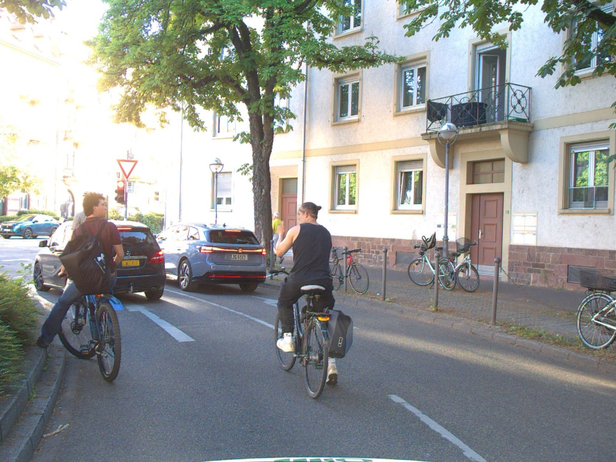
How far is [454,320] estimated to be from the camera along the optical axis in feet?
34.4

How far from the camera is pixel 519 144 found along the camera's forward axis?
52.5 feet

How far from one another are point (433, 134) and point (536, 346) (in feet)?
33.1

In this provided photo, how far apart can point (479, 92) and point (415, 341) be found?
11.3m

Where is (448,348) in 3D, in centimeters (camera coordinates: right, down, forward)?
(185, 148, 826)

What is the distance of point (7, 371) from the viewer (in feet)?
15.2

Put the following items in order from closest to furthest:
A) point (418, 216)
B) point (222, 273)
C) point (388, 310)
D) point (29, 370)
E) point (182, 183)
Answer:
point (29, 370), point (388, 310), point (222, 273), point (418, 216), point (182, 183)

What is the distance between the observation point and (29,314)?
20.4 feet

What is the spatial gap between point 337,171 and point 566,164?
30.0 ft

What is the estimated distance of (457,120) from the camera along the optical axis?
56.5 feet

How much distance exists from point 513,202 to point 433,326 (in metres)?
7.70

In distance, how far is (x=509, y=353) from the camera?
8.05 m

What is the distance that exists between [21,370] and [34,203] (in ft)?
192

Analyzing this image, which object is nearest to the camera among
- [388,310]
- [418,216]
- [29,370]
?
[29,370]

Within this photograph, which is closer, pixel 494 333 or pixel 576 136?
pixel 494 333

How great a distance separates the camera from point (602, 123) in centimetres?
1438

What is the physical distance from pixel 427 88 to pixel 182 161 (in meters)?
12.9

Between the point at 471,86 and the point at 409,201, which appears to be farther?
the point at 409,201

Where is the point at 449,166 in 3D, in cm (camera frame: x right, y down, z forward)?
(415, -179, 1834)

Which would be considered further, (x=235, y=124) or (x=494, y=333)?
(x=235, y=124)

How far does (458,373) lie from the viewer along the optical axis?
22.6 feet

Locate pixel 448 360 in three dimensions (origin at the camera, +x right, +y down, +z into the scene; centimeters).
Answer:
(167, 148, 747)

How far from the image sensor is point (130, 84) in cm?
2105
